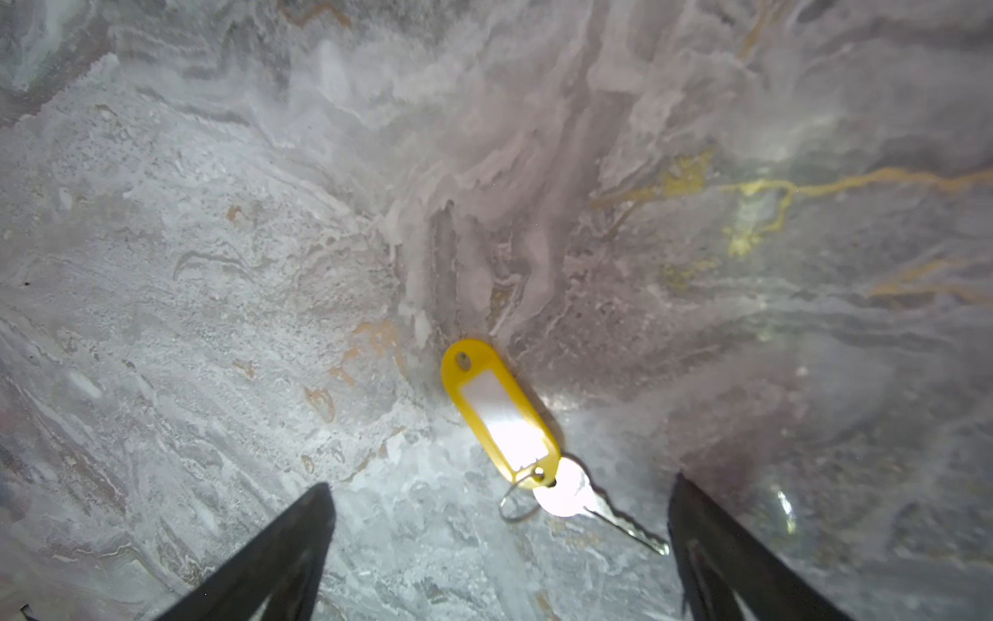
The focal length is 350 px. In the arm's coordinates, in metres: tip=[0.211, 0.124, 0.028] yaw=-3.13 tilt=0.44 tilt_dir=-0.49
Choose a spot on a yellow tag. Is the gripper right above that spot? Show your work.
Yellow tag: pixel (508, 428)
Spot straight below the gripper: (517, 456)
Offset right in the picture ≈ -0.004 m
Offset up in the picture ≈ 0.009 m
Picture right, in the arm's axes = (cos(yaw), sin(yaw)) = (cos(-3.13), sin(-3.13)) = (-1.000, -0.012)
Picture up, in the arm's axes = (-sin(yaw), cos(yaw)) = (0.012, -1.000)
Move = offset right * picture right + offset up * picture up = -0.004 * (-1.000, -0.012) + 0.009 * (0.012, -1.000) = (0.004, -0.009) m
Target = tip + move = (0.211, 0.124) + (0.004, -0.009) = (0.215, 0.115) m
Length of the move = sqrt(0.004^2 + (-0.009)^2) = 0.010 m
Lined up (within 0.02 m)? 0.010 < 0.02, so yes
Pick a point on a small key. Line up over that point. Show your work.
Small key: pixel (570, 499)
Spot straight below the gripper: (517, 456)
Offset right in the picture ≈ 0.017 m
Offset up in the picture ≈ -0.010 m
Picture right, in the arm's axes = (cos(yaw), sin(yaw)) = (cos(-3.13), sin(-3.13)) = (-1.000, -0.012)
Picture up, in the arm's axes = (-sin(yaw), cos(yaw)) = (0.012, -1.000)
Move = offset right * picture right + offset up * picture up = 0.017 * (-1.000, -0.012) + (-0.010) * (0.012, -1.000) = (-0.017, 0.010) m
Target = tip + move = (0.211, 0.124) + (-0.017, 0.010) = (0.194, 0.134) m
Length of the move = sqrt((-0.017)^2 + 0.010^2) = 0.01972 m
Already lined up (within 0.02 m)? 0.01972 < 0.02, so yes
